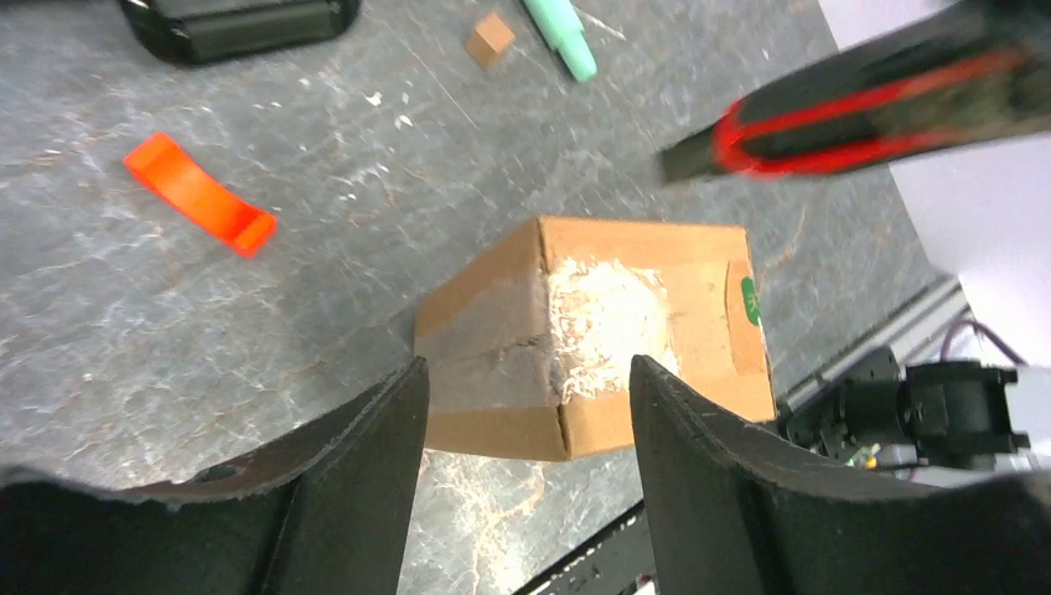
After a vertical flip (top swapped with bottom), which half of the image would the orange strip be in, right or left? left
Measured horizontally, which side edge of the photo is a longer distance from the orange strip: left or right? right
